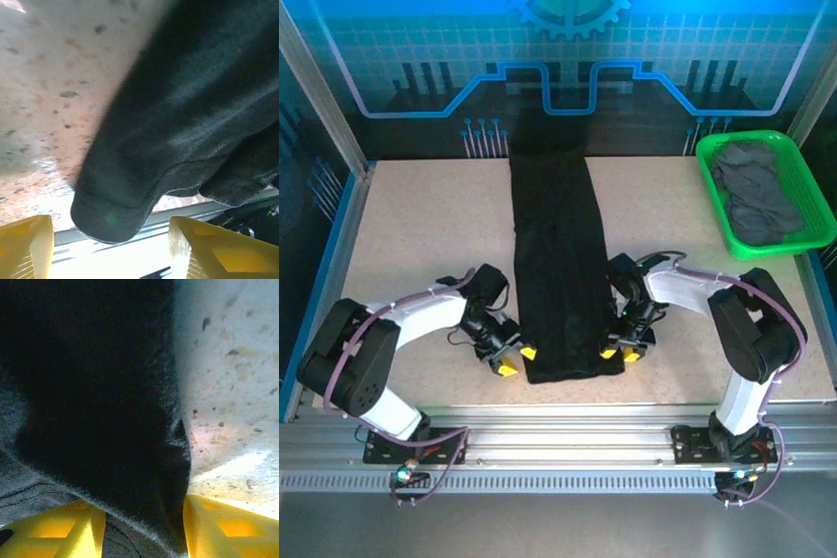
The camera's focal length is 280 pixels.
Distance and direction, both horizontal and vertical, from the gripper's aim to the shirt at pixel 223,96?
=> right by 0.032 m, up by 0.043 m
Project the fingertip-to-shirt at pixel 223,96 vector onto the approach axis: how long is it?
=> 0.009 m
